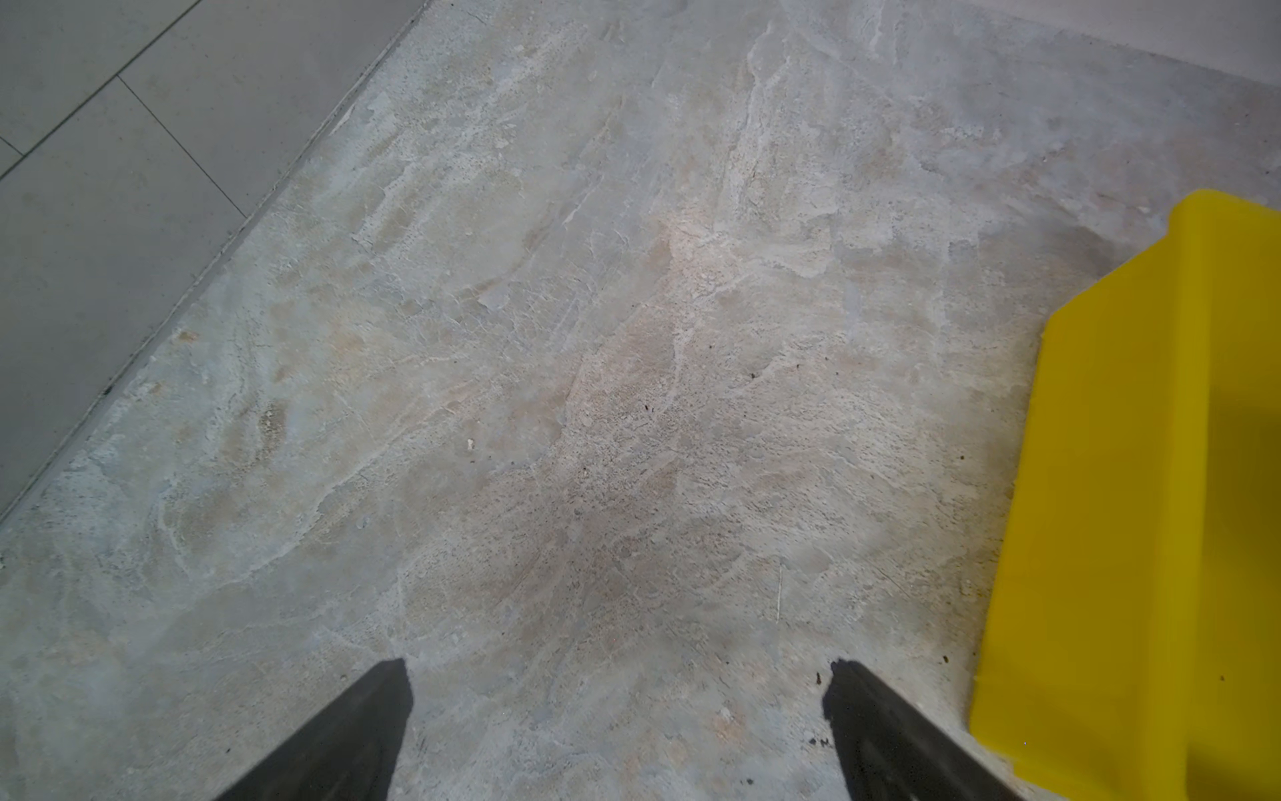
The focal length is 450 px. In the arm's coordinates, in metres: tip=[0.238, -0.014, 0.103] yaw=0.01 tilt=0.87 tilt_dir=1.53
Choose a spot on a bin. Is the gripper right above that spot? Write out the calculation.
Bin: at (1144, 486)
Where the gripper would land: (609, 646)
Gap right in the picture: about 0.183 m
Gap up in the picture: about 0.047 m
Picture right, in the arm's axes = (cos(yaw), sin(yaw)) = (cos(0.01), sin(0.01)) = (1.000, 0.010)
Picture up, in the arm's axes = (-sin(yaw), cos(yaw)) = (-0.010, 1.000)
Move = gap right * picture right + gap up * picture up = 0.183 * (1.000, 0.010) + 0.047 * (-0.010, 1.000) = (0.183, 0.049) m
New position = tip + move = (0.238, -0.014) + (0.183, 0.049) = (0.421, 0.035) m
Distance to move = sqrt(0.183^2 + 0.049^2) = 0.189 m
Lined up (within 0.02 m)? 0.189 >= 0.02, so no
